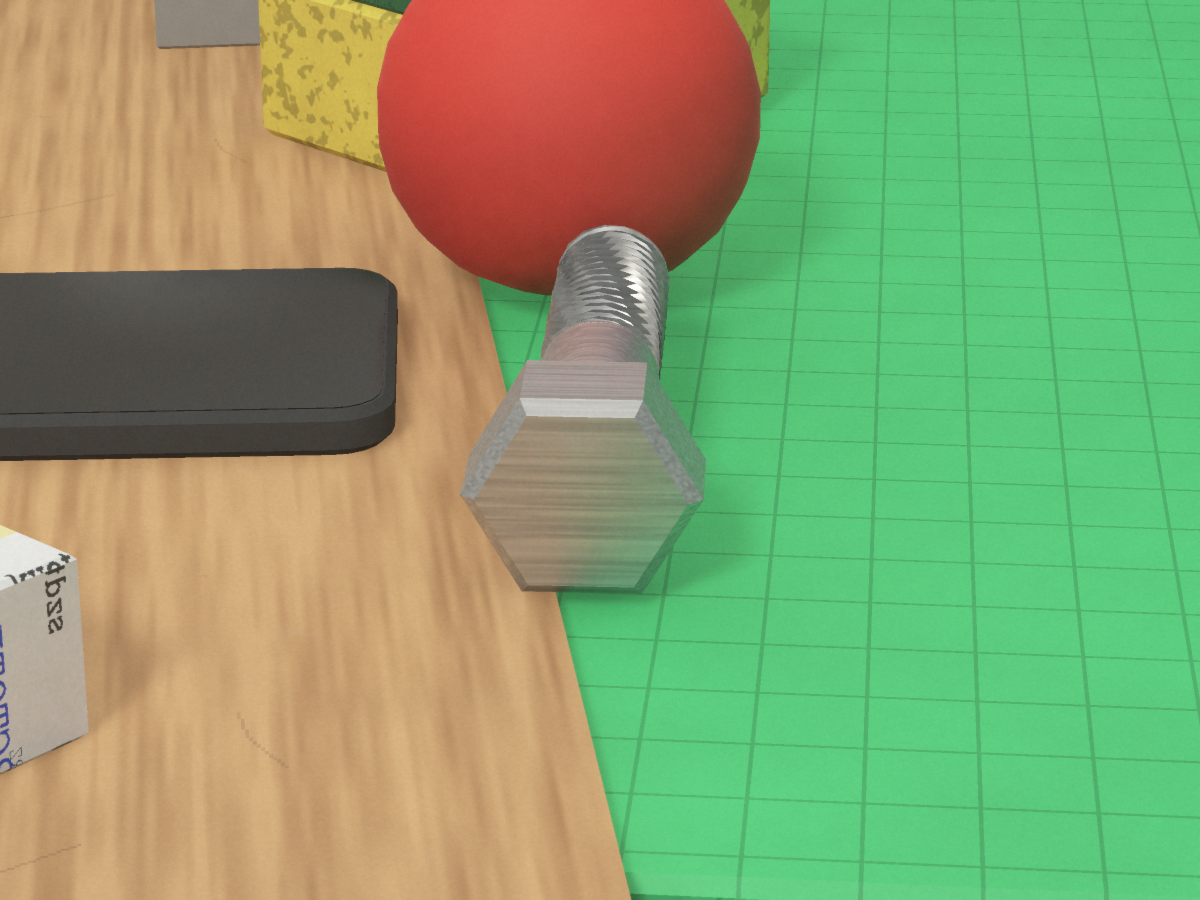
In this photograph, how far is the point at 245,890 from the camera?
421 millimetres

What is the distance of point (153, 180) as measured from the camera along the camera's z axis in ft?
2.231

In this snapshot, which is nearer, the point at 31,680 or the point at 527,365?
the point at 31,680

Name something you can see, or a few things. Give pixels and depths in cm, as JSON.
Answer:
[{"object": "bolt", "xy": [590, 433], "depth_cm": 48.8}]

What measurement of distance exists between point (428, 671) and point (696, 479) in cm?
5.1

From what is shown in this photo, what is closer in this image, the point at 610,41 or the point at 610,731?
the point at 610,731

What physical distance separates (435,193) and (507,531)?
0.377 feet

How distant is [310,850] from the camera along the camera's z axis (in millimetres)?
430

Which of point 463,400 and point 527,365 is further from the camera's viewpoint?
point 463,400

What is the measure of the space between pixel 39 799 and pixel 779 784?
0.099 m

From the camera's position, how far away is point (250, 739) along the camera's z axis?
0.458m

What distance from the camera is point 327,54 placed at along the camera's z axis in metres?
0.684

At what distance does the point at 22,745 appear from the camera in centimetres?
44.9

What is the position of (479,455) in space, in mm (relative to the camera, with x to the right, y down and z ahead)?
(-18, 1, 497)

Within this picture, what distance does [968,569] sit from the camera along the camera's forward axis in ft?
1.689

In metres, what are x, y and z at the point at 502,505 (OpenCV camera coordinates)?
(-0.014, 0.008, 0.494)

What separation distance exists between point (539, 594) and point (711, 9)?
142mm

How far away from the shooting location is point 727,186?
59.9 cm
